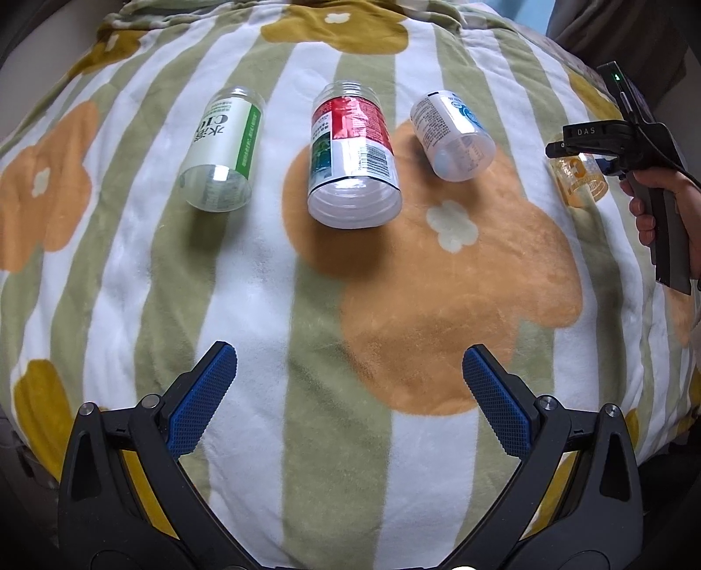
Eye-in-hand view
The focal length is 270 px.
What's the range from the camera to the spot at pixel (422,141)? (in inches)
8.9 in
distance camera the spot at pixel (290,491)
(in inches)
5.9 in
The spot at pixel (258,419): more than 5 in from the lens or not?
yes
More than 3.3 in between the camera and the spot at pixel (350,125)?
yes
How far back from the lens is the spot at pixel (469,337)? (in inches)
7.6 in
